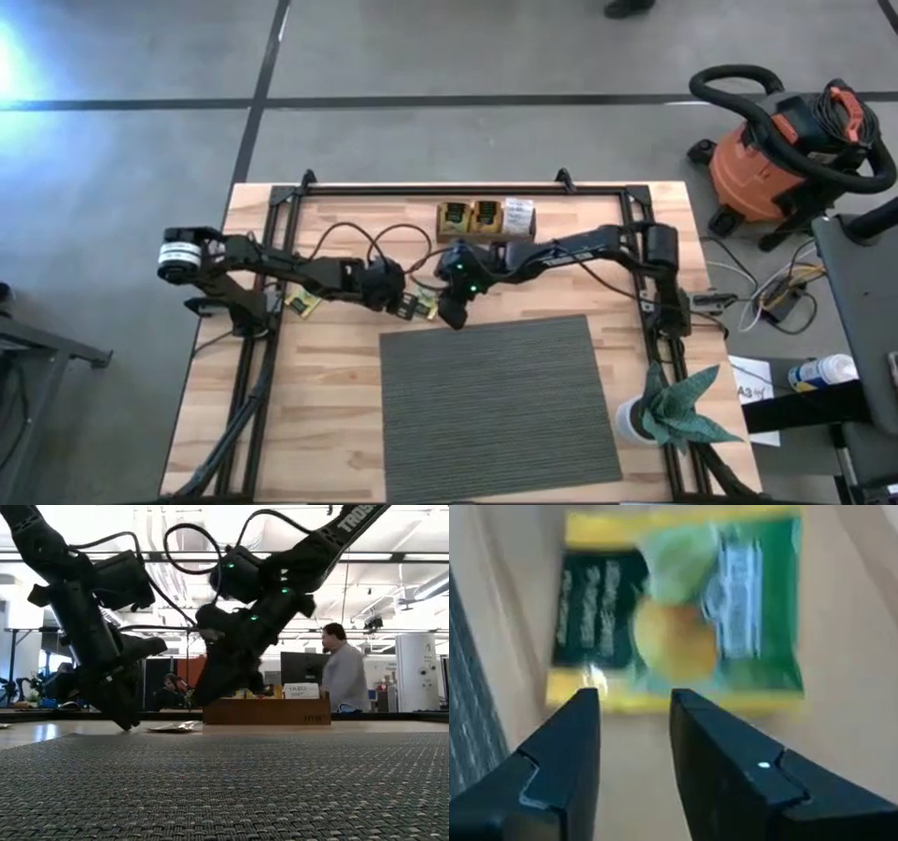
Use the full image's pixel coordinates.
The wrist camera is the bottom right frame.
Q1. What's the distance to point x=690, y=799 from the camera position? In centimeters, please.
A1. 9.5

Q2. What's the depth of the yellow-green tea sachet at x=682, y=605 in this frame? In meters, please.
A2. 0.151

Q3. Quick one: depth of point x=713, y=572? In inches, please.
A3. 6.0

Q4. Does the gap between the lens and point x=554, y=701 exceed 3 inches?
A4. yep

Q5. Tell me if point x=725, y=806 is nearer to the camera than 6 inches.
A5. yep

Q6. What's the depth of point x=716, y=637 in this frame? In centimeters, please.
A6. 14.7

